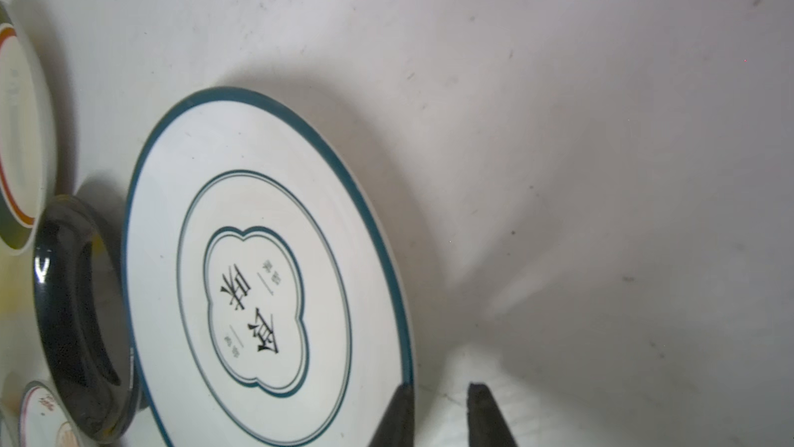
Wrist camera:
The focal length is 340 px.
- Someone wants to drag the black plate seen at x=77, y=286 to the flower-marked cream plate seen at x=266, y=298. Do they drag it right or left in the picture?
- Right
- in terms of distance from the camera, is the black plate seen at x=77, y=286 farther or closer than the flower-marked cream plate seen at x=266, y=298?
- Farther
